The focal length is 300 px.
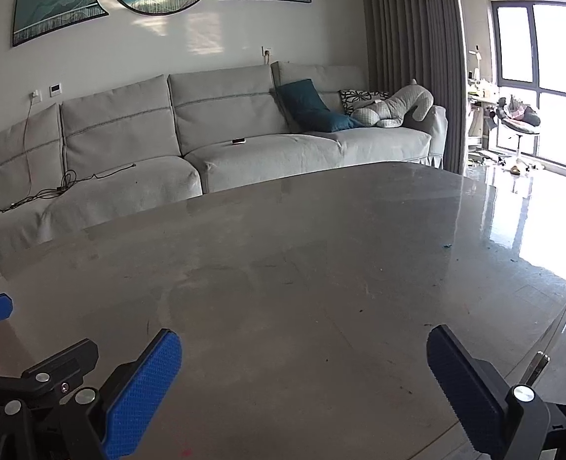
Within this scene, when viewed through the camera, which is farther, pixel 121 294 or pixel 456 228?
pixel 456 228

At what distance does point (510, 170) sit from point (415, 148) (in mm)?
1523

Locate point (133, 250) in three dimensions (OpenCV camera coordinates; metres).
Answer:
(-0.254, 0.032, 0.473)

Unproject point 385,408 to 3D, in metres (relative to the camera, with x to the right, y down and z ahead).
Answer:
(0.072, 0.129, 0.183)

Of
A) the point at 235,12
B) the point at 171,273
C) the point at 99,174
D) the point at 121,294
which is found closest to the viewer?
the point at 121,294

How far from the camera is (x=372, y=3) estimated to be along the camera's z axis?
209.5 cm

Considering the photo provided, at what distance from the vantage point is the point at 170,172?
1.231 m

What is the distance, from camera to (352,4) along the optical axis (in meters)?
2.147

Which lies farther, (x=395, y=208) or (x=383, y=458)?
(x=395, y=208)

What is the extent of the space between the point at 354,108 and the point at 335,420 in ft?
6.733

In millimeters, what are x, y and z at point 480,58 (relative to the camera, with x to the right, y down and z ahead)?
(2400, -2200, 2741)

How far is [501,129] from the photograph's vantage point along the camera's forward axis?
2743 millimetres

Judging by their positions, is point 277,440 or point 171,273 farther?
point 171,273

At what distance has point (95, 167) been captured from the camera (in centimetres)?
147.1

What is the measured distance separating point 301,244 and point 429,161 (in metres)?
1.758

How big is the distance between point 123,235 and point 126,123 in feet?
4.411

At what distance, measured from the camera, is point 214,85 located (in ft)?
5.825

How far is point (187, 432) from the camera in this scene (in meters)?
0.178

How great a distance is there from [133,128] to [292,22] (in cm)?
148.2

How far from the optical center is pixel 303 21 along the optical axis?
2051 millimetres

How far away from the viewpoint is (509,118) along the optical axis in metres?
2.359

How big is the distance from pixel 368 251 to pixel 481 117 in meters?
3.560

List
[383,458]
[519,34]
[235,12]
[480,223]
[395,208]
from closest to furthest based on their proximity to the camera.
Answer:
[383,458] → [480,223] → [395,208] → [235,12] → [519,34]
